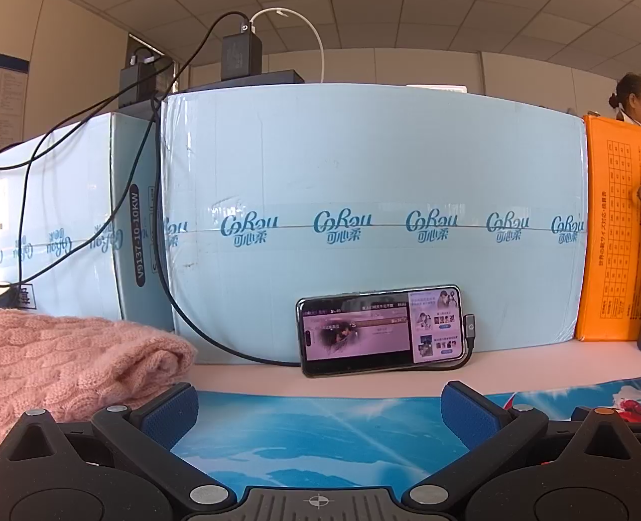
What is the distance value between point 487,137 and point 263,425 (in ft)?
1.12

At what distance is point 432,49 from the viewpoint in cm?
365.3

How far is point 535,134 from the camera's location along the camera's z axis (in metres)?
0.35

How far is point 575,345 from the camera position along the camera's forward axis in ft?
1.24

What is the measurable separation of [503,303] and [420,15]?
3.51 metres

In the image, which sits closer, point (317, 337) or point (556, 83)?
point (317, 337)

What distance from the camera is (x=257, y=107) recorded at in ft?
1.09

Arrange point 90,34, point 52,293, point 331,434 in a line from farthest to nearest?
1. point 90,34
2. point 52,293
3. point 331,434

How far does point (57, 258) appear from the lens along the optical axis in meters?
0.38

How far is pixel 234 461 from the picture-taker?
215 millimetres

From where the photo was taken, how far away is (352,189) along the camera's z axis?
348 mm

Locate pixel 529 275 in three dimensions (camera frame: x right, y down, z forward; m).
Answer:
(0.231, 0.013, 0.370)

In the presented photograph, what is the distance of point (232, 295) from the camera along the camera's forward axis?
0.36m

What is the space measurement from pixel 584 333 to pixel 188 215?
483mm

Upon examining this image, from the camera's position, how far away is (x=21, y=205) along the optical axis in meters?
0.34

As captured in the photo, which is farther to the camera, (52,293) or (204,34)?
(204,34)

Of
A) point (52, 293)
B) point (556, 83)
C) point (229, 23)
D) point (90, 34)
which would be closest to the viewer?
point (52, 293)

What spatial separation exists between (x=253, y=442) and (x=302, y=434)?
0.04m

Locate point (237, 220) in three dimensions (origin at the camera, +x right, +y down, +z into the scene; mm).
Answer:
(-78, -39, 347)

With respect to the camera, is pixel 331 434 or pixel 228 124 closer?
pixel 331 434

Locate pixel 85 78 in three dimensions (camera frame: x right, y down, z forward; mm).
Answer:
(-1860, -1509, 2303)

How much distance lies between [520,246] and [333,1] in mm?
3237

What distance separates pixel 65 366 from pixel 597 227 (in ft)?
1.84
